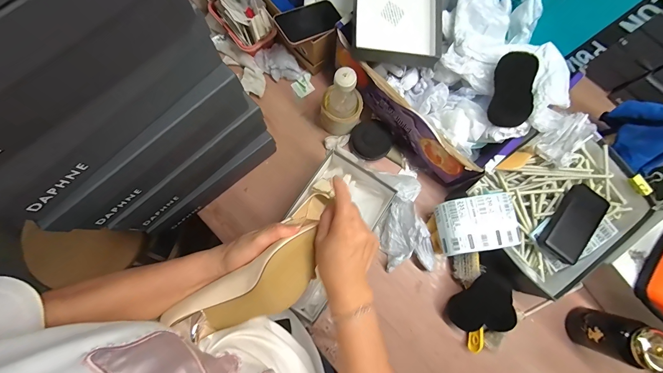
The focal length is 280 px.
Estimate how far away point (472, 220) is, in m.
0.534
